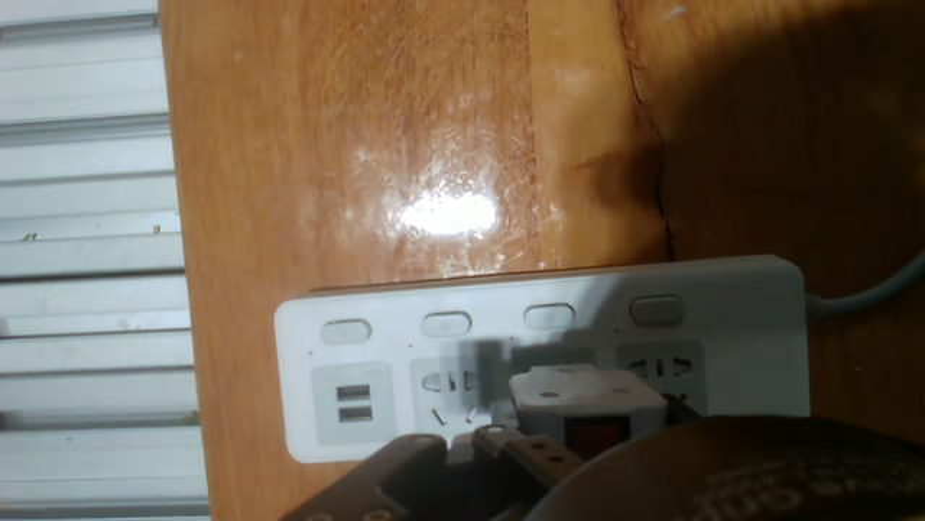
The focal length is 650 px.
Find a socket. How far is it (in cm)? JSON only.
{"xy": [351, 385], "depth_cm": 27.4}
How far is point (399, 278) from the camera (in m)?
0.302
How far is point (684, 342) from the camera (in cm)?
26.2
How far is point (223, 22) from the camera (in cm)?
29.7
